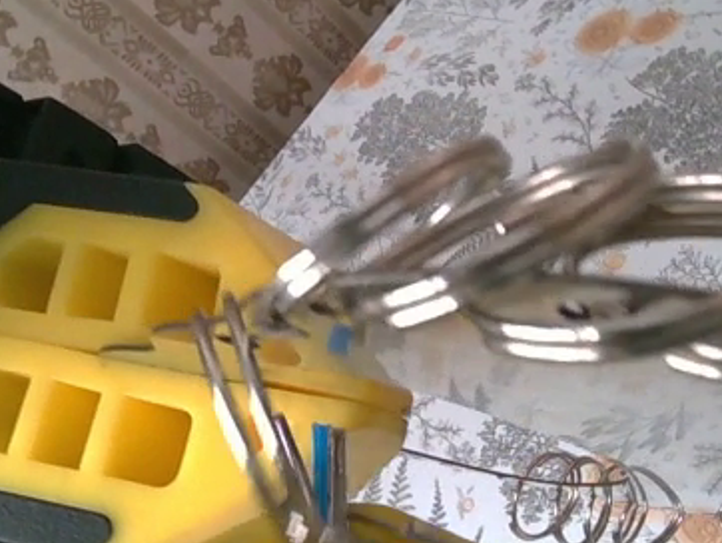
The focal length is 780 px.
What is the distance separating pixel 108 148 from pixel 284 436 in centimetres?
9.3

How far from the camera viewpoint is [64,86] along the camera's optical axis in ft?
2.388

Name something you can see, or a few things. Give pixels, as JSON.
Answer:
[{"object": "keyring", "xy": [671, 218]}]

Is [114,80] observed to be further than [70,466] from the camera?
Yes

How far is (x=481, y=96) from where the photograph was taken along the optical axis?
62.1cm

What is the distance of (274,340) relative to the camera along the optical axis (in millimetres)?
99

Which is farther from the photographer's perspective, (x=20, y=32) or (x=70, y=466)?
(x=20, y=32)

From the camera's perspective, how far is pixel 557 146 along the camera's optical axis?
0.537 m

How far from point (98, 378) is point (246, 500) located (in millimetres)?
26

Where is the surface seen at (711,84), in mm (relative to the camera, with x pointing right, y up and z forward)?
(212, 113, 479)

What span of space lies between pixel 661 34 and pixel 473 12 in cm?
20.2

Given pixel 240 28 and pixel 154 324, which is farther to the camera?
pixel 240 28

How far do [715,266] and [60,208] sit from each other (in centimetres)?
38.3

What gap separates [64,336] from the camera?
0.341ft

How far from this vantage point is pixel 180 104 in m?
0.788

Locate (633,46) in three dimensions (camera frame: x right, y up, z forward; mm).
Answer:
(186, 154, 540)

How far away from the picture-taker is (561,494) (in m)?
0.408

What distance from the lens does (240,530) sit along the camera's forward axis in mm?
84
